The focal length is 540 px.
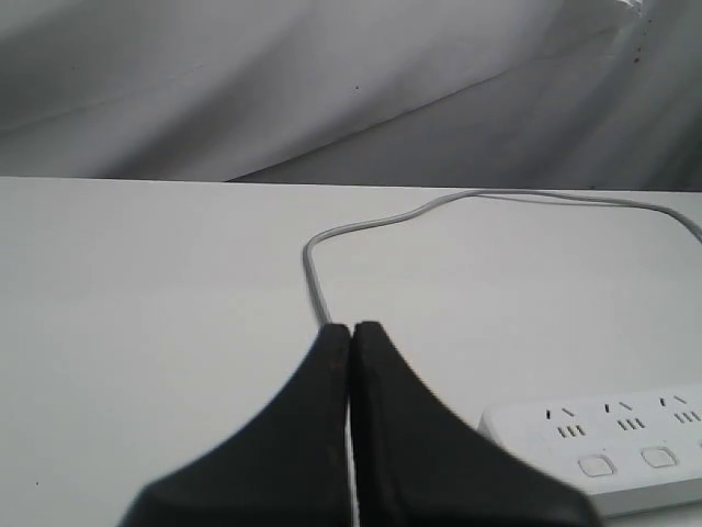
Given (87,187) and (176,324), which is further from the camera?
(87,187)

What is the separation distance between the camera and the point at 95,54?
0.81m

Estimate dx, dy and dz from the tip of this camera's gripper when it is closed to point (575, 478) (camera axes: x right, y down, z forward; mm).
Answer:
(120, 97, 175)

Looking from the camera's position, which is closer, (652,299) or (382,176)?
(652,299)

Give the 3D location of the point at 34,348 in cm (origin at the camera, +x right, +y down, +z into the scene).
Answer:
(-23.7, 8.2, 41.1)

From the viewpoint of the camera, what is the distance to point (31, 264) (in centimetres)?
50.7

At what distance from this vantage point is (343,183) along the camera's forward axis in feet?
3.42

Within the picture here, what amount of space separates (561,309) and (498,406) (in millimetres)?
224

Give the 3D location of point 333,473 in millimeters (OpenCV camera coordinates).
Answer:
(-2, 27, 61)

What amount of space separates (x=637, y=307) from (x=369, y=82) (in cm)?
58.9

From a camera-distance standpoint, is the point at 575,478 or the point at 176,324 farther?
the point at 176,324

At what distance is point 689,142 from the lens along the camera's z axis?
117.1cm

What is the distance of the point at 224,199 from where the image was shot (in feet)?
2.20

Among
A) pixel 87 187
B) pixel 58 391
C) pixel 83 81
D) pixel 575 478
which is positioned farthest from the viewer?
pixel 83 81

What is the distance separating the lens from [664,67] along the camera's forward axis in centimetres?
106.7

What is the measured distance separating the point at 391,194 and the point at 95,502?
0.52m

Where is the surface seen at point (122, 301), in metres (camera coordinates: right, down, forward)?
(-0.196, 0.054, 0.471)

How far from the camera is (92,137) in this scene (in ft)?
2.86

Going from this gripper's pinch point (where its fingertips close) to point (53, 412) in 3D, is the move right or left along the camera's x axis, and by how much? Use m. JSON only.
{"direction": "left", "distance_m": 0.197}

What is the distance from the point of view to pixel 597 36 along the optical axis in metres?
1.01

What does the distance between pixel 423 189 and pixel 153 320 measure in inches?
16.67

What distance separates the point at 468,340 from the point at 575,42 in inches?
30.22

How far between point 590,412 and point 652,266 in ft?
1.13

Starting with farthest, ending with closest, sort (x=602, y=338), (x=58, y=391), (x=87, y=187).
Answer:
(x=87, y=187) > (x=602, y=338) > (x=58, y=391)

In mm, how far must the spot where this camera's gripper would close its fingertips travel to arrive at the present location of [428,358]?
333

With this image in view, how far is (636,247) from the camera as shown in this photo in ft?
2.17

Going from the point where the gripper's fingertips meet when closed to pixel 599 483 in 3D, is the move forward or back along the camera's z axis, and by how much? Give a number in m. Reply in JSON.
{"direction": "forward", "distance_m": 0.174}
